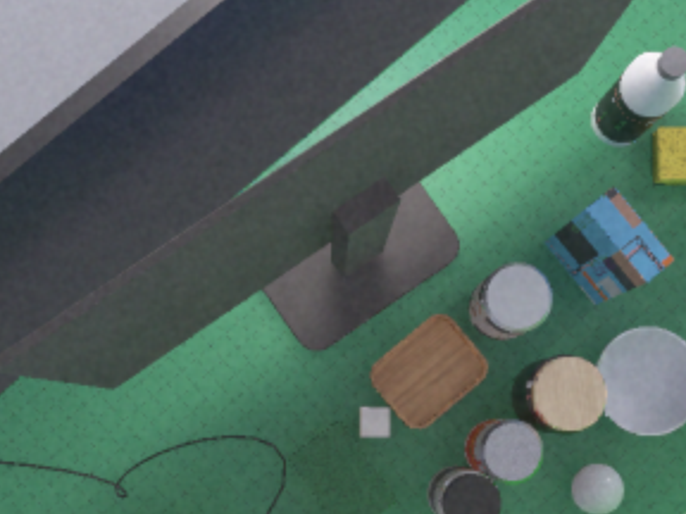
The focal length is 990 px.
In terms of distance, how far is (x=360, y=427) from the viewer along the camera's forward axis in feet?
3.542

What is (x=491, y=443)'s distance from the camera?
3.250 feet

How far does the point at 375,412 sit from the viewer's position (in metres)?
1.082

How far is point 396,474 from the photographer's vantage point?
3.619 ft

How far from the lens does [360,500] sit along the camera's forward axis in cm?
107.3

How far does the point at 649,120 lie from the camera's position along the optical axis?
106.9 cm
